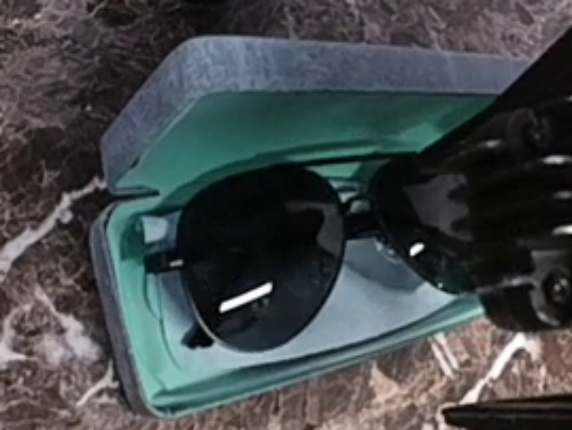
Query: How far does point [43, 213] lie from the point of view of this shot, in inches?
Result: 8.7 inches
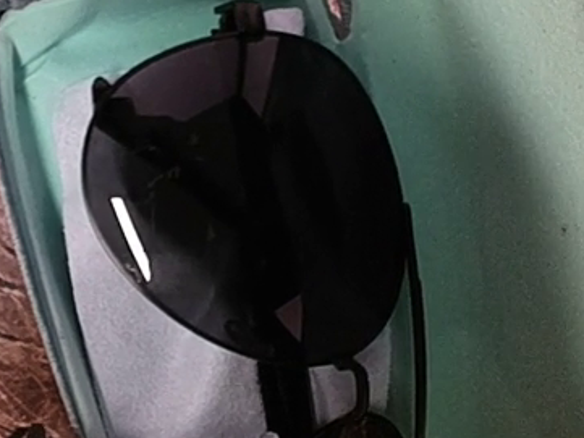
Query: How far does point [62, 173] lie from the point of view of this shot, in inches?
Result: 3.8 inches
